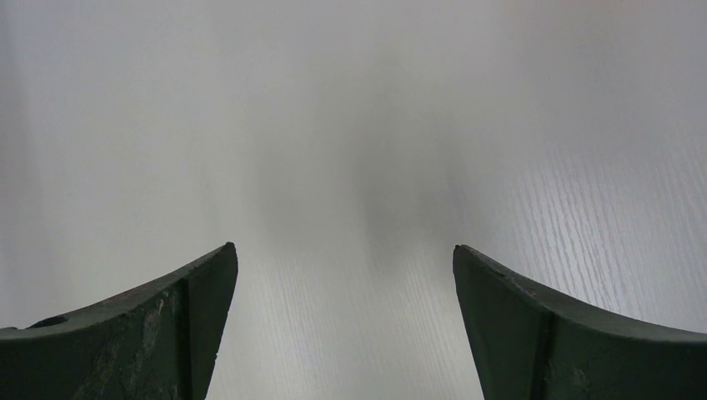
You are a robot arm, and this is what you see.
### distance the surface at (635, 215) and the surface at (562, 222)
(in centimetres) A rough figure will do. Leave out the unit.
4

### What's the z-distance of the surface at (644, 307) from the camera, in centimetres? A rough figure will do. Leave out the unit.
21

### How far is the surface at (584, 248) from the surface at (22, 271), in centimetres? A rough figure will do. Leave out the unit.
53

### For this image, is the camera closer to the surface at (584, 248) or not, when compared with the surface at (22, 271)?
yes

